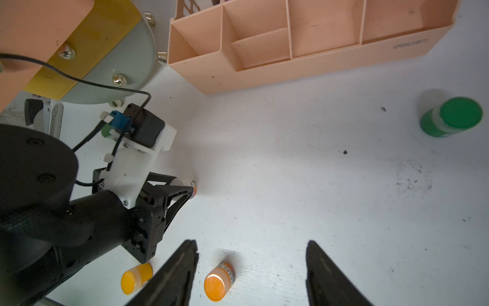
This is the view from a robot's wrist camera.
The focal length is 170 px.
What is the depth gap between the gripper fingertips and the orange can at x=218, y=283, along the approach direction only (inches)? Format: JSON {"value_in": 2.7}
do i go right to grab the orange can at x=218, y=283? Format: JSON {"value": false}
